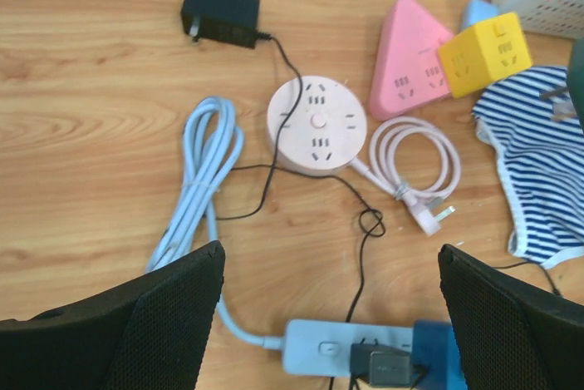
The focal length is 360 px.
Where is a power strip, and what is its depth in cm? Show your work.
Pixel: (318, 341)
Opposite edges: (345, 375), (349, 323)
Apparent span = sqrt((349 - 345)**2 + (375 - 323)**2) = 52 px
True span ~ 4.2 cm
Depth = focal length * true span / apparent span = 360 * 4.2 / 52 = 29.1 cm
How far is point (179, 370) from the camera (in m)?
0.11
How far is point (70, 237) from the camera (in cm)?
30.4
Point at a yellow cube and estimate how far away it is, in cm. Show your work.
Pixel: (484, 54)
Opposite edges: (472, 26), (495, 80)
Apparent span = sqrt((495 - 472)**2 + (80 - 26)**2) = 59 px
True span ~ 5.6 cm
Depth = focal length * true span / apparent span = 360 * 5.6 / 59 = 34.2 cm
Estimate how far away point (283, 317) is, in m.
0.33
